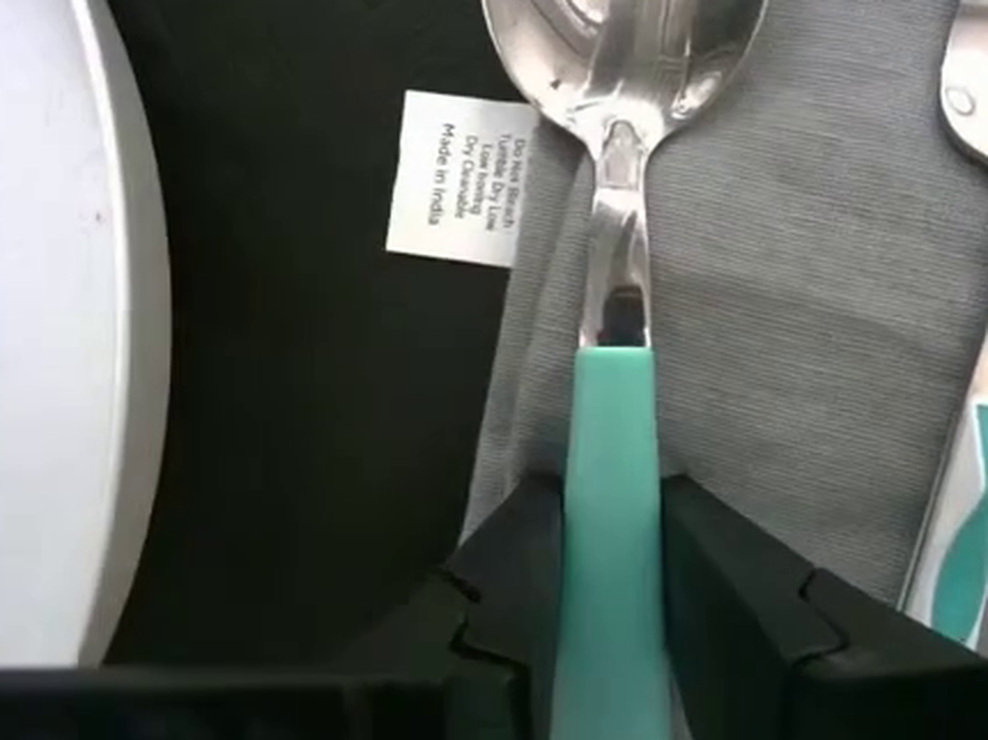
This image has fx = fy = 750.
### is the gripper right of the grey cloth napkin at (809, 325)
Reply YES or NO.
NO

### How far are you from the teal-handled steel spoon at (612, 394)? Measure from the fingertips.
0.022 m

